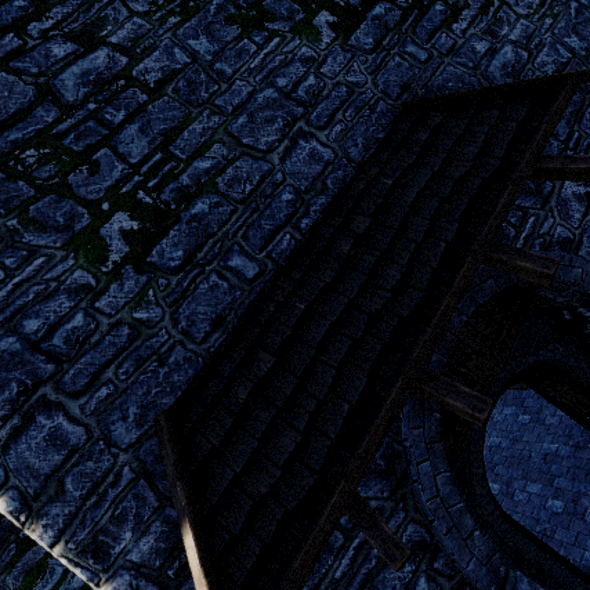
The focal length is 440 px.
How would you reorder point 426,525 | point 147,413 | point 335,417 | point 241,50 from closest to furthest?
point 335,417
point 147,413
point 426,525
point 241,50

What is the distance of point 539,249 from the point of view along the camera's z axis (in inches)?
195

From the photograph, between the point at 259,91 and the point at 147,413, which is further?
the point at 259,91

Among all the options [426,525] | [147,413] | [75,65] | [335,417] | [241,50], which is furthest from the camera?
[241,50]

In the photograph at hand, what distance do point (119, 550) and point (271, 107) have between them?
14.1 ft

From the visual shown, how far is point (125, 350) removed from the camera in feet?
12.4

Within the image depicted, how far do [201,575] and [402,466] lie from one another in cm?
191

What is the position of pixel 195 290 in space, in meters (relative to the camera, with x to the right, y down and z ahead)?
(-0.92, -0.05, 4.02)

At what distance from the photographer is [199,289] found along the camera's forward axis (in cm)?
403

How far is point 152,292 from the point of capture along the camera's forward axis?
12.9ft

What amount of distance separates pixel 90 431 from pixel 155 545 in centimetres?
100

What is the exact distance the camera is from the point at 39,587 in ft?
24.4

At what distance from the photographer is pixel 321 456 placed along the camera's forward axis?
3268 millimetres

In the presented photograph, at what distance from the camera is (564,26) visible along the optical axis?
592cm

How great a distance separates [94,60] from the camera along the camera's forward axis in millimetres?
4331

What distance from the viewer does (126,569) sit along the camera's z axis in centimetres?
350

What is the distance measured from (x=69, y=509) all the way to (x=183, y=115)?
3.69m

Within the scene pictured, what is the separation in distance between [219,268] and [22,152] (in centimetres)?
217

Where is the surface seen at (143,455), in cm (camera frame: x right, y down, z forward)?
(-124, 128, 363)

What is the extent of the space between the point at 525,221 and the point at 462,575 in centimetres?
349

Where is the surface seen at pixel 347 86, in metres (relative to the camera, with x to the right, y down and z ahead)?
(0.59, -2.41, 4.93)

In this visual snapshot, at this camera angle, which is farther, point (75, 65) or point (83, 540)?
point (75, 65)

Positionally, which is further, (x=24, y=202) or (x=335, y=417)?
(x=24, y=202)
